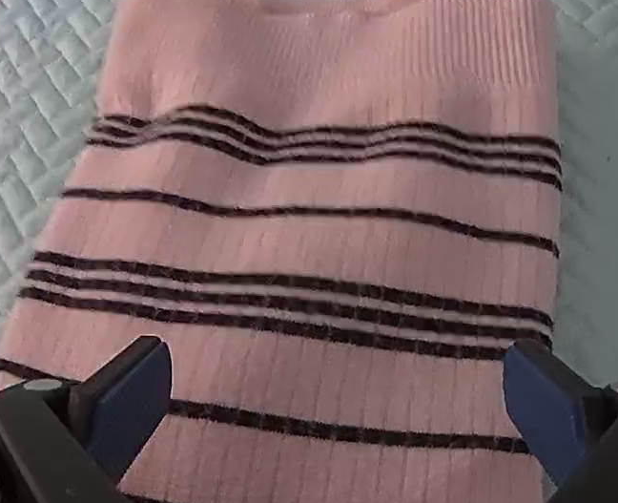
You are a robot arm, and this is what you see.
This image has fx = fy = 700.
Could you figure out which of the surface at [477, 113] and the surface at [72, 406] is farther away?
The surface at [477, 113]
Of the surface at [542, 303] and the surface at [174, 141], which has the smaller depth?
The surface at [542, 303]
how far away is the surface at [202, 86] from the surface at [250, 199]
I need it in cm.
About 6.6 cm
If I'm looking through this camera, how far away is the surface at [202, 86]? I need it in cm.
About 31.4 cm
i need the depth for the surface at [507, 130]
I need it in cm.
About 29.5 cm
